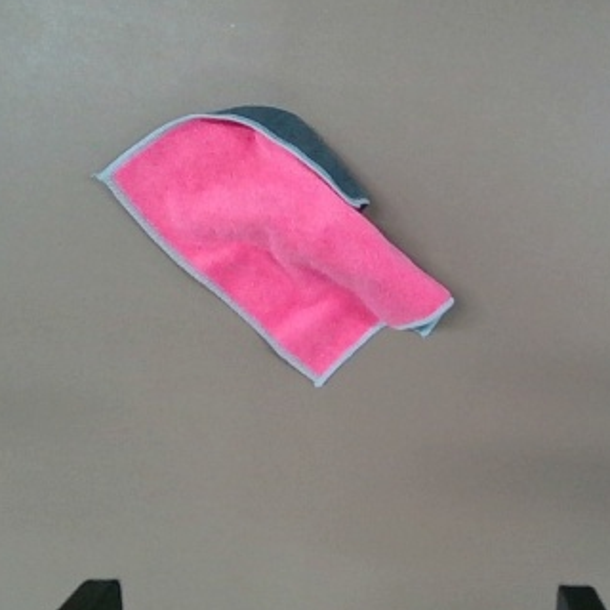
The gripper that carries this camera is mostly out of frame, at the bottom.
The towel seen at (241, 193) left of the gripper?
Yes
Along the gripper's pointing direction, how far is the fingertip plane from the towel? I need it in inches. Reply in plain English.
Still 16.2 inches.
From what the wrist cam shows, up or down to be dead-on the towel? Reply in plain English.
Camera frame says up.
